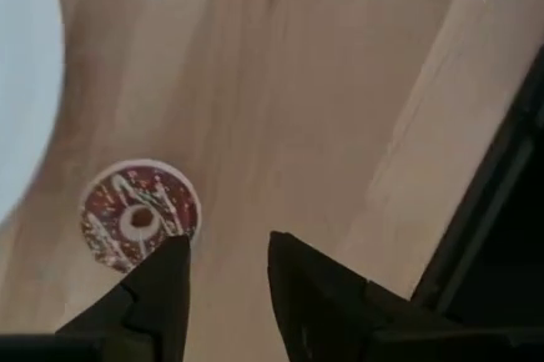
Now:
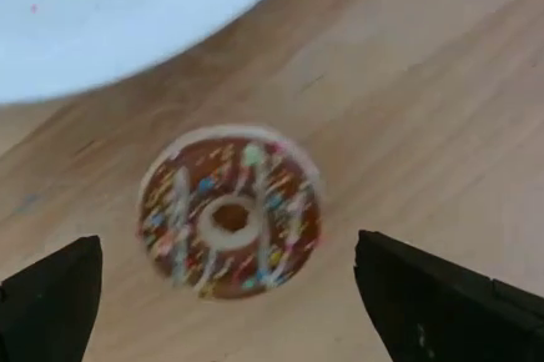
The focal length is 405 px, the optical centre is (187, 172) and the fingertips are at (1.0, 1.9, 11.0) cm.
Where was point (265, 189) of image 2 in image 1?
[138, 193]
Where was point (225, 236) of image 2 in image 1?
[146, 229]
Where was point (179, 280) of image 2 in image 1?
[131, 268]
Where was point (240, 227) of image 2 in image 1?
[151, 219]
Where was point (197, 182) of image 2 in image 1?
[101, 214]
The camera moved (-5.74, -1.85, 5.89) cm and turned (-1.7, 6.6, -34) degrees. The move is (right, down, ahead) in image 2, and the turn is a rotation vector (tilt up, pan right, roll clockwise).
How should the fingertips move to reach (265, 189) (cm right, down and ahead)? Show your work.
Match in image 1: (138, 193)
Lens distortion: small
With the camera's turn undone = (138, 193) rotated by (1.7, -6.6, 34) degrees = (93, 137)
Shift in x = 93 - 265 = -172 px
Pixels from centre = 93 - 187 = -94 px
Depth = (focal length * move right - pixels from centre * move ahead) / shift = (405 * (-5.74) - (-94) * 5.89) / (-172) = (-2324.7 - (-553.66)) / (-172) = -1771.04 / (-172) = 10.3 cm
Right of the camera = (x - centre x) * depth / focal length = (265 - 187) * 10.3 / 405 = 2.0 cm
Down from the camera = (y - centre y) * depth / focal length = (189 - 172) * 10.3 / 405 = 0.4 cm
From the fingertips = (right, down, depth) - fingertips = (2.0, 0.4, 10.3) - (1.0, 1.9, 11.0) = (1.0, -1.5, -0.7) cm
Is that point where the fingertips would close? maybe
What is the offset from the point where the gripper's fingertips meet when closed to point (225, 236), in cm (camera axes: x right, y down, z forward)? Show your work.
Match in image 1: (146, 229)
Lens distortion: small
With the camera's turn undone = (146, 229) rotated by (1.7, -6.6, 34) degrees = (79, 172)
Shift in x = 79 - 225 = -146 px
Pixels from centre = 79 - 187 = -108 px
Depth = (focal length * move right - pixels from centre * move ahead) / shift = (405 * (-5.74) - (-108) * 5.89) / (-146) = (-2324.7 - (-636.12)) / (-146) = -1688.58 / (-146) = 11.6 cm
Right of the camera = (x - centre x) * depth / focal length = (225 - 187) * 11.6 / 405 = 1.1 cm
Down from the camera = (y - centre y) * depth / focal length = (236 - 172) * 11.6 / 405 = 1.8 cm
From the fingertips = (right, down, depth) - fingertips = (1.1, 1.8, 11.6) - (1.0, 1.9, 11.0) = (0.1, -0.1, 0.6) cm
Is that point where the fingertips would close? maybe
